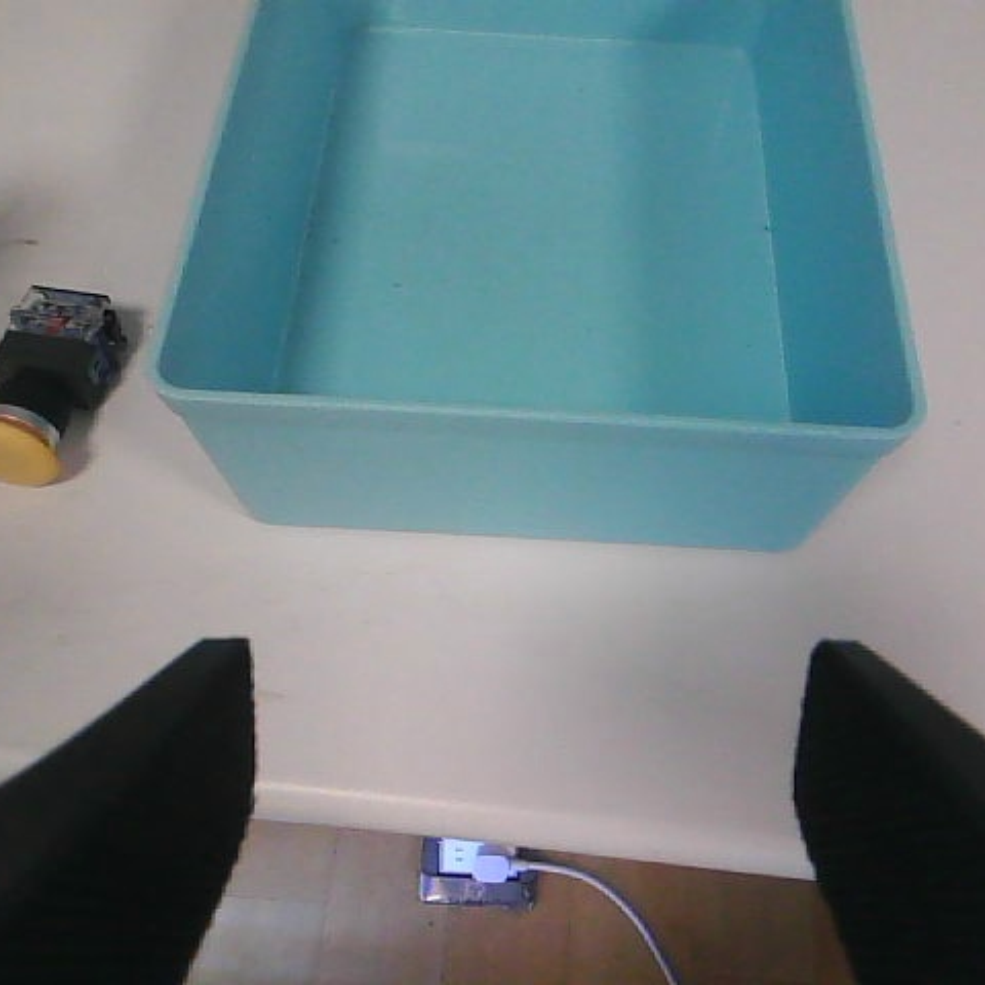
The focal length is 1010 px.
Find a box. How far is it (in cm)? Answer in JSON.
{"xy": [540, 267], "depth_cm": 46.7}
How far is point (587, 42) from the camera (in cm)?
54.3
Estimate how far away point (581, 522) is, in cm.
38.1
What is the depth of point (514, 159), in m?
0.500
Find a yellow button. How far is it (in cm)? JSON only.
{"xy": [11, 452], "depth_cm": 38.3}
